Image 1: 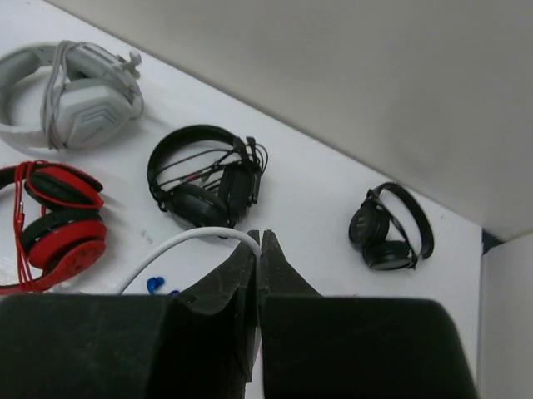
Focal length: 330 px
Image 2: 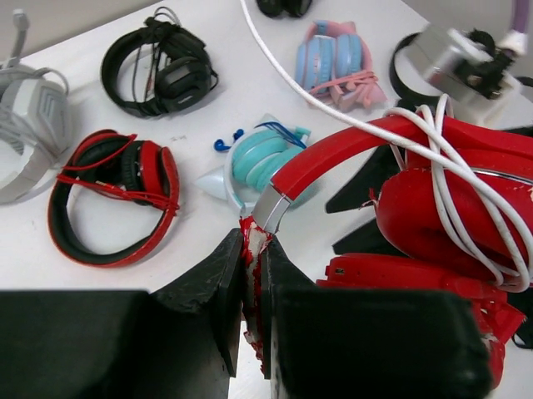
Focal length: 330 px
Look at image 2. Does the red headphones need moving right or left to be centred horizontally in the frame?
Right
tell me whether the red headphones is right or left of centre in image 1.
Left
